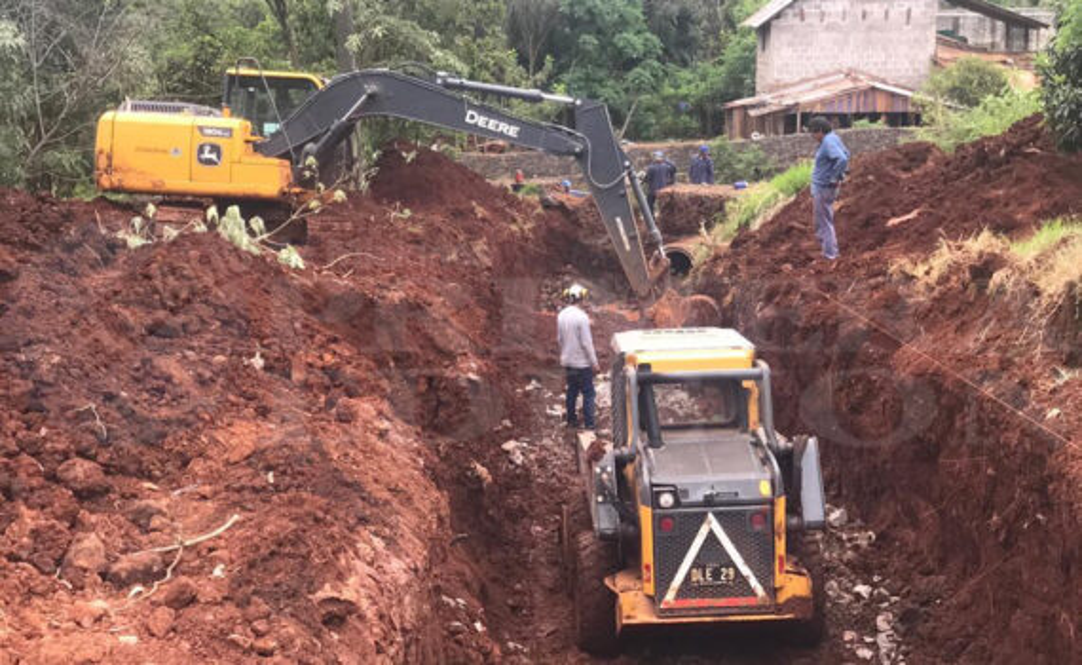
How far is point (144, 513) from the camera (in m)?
6.785
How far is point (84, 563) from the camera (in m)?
6.072
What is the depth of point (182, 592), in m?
5.910
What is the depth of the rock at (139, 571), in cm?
615.6
